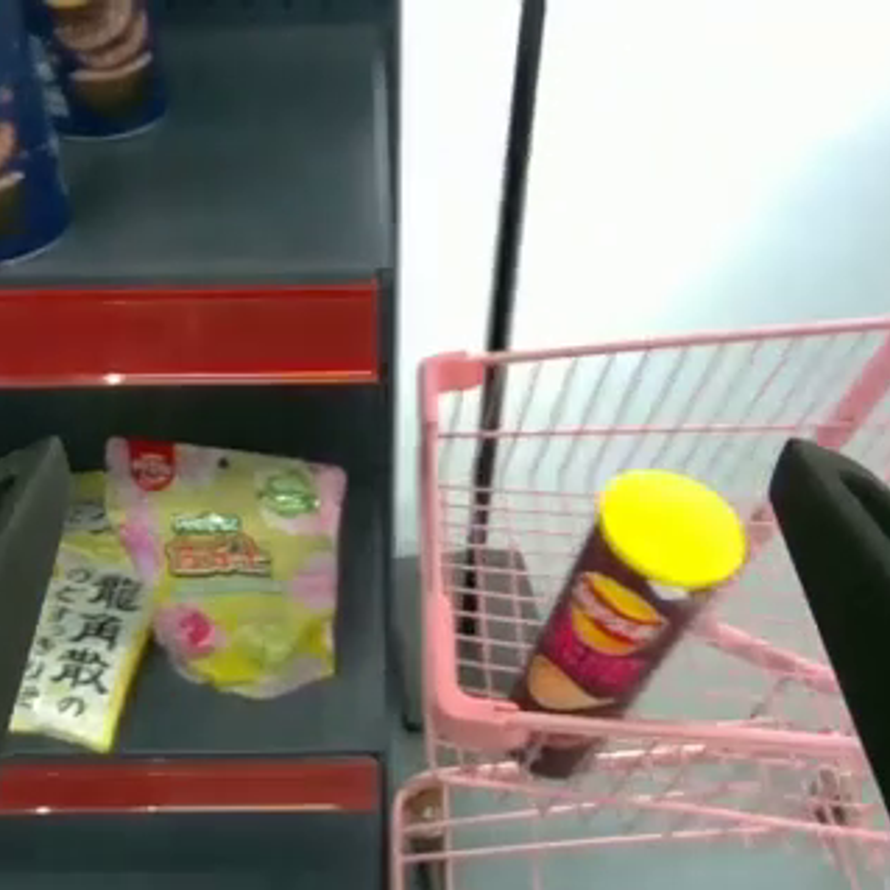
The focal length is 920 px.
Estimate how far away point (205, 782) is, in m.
0.692
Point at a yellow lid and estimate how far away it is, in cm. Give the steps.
Position in the image: (673, 531)
Opposite edges: (600, 511), (746, 547)
Size in pixels = √((746 − 600)² + (547 − 511)²) = 150 px
Real size ≈ 6.8 cm
Distance from the camera = focal length × real size / size in pixels = 920 × 6.8 / 150 = 41.7 cm
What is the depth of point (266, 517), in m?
0.619
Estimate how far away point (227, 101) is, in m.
0.491
